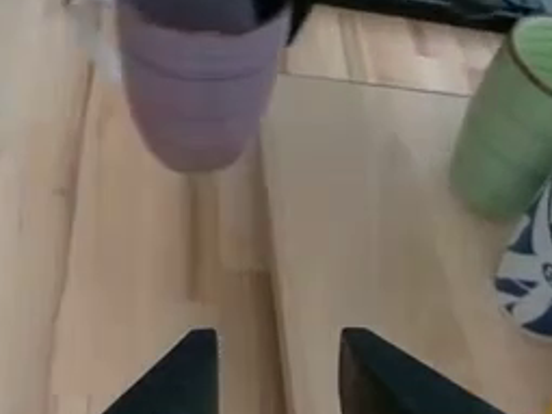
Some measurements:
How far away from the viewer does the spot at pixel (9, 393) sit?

around 35.1 cm

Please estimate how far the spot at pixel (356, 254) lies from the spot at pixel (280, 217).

around 4.9 cm

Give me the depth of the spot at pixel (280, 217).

around 41.7 cm

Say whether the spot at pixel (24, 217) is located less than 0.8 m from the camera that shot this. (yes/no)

yes

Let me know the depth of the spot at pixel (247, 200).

around 48.0 cm

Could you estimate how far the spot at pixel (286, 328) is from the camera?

around 37.1 cm

